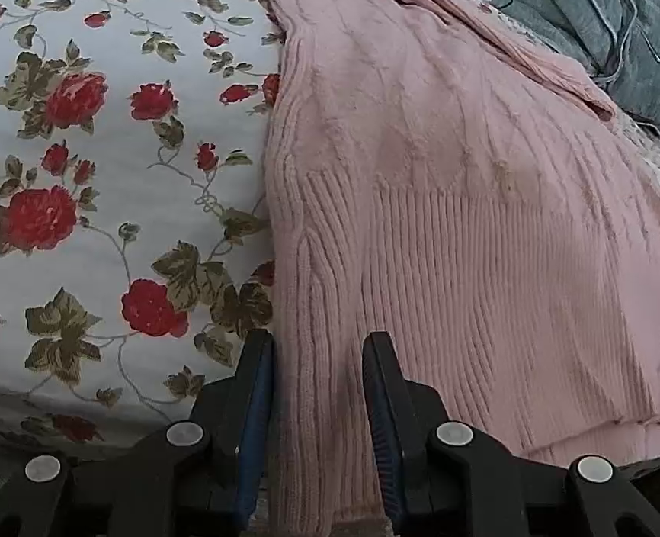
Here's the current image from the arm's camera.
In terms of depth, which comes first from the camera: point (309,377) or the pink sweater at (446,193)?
Point (309,377) is closer.

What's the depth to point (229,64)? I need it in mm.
About 150 millimetres.

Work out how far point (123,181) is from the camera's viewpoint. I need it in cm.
Its depth is about 12.2 centimetres.

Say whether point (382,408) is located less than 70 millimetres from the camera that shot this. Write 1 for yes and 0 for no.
0

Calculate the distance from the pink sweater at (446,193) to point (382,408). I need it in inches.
Best guess: 3.8 inches.

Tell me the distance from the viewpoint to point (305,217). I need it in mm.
Roughly 128 millimetres.

